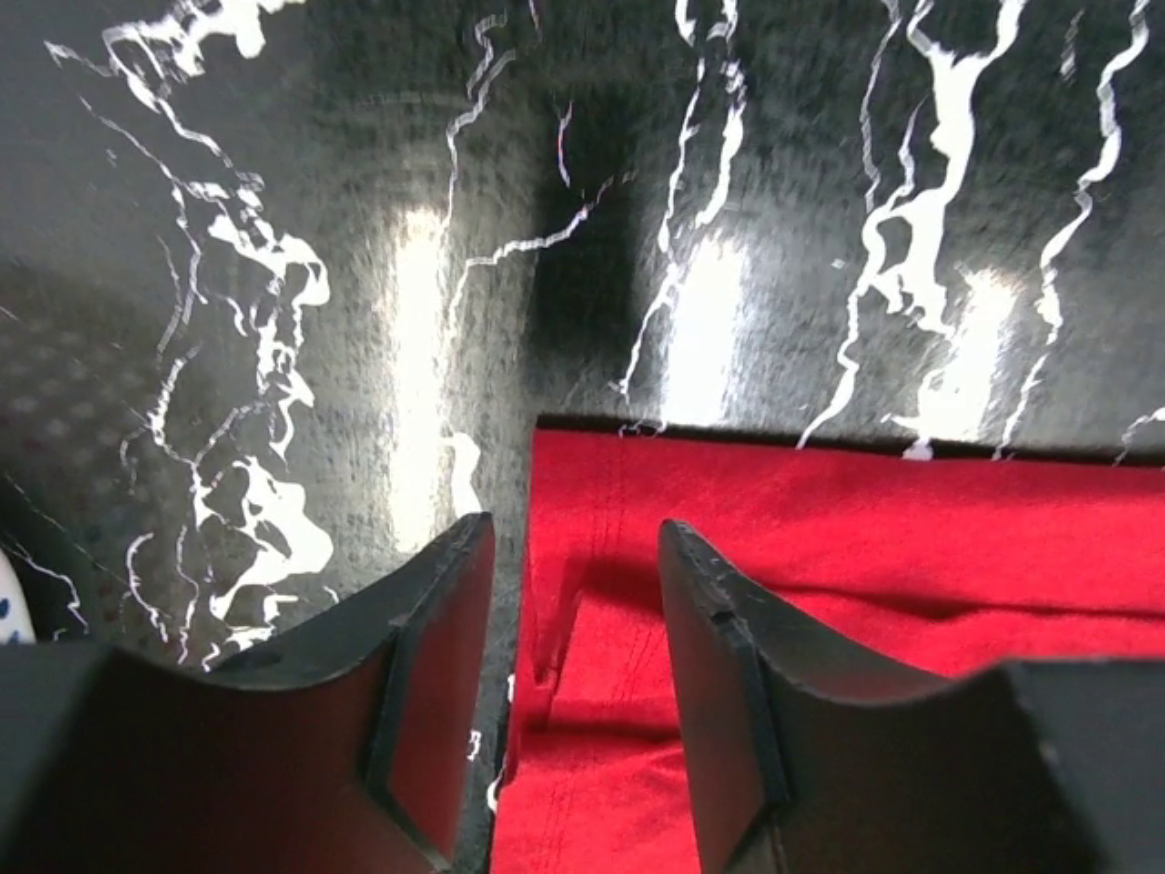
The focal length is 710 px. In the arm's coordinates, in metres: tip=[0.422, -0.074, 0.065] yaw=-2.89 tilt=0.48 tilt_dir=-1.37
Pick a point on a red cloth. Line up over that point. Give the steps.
Red cloth: pixel (956, 565)
Where the gripper would land: (573, 446)
Gap right in the picture ≈ 0.115 m
Gap up in the picture ≈ -0.038 m
Picture right, in the arm's axes = (cos(yaw), sin(yaw)) = (cos(-2.89), sin(-2.89)) = (-0.969, -0.249)
Picture up, in the arm's axes = (-sin(yaw), cos(yaw)) = (0.249, -0.969)
Move = gap right × picture right + gap up × picture up = 0.115 × (-0.969, -0.249) + (-0.038) × (0.249, -0.969) = (-0.121, 0.008) m
New position = tip + move = (0.422, -0.074) + (-0.121, 0.008) = (0.301, -0.066) m
Distance to move = √((-0.121)² + 0.008²) = 0.121 m
Lined up already (within 0.02 m)? 0.121 ≥ 0.02, so no
